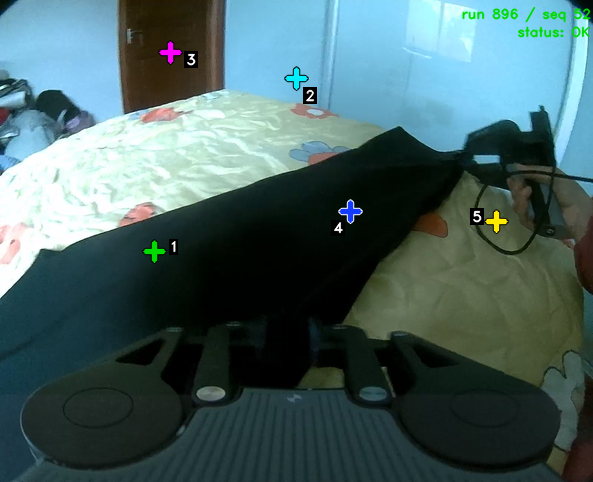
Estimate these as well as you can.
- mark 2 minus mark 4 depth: 0.725 metres
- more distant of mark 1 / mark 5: Mark 5
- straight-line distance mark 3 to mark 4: 2.488 metres
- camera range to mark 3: 1.726 metres
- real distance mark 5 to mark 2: 0.970 metres
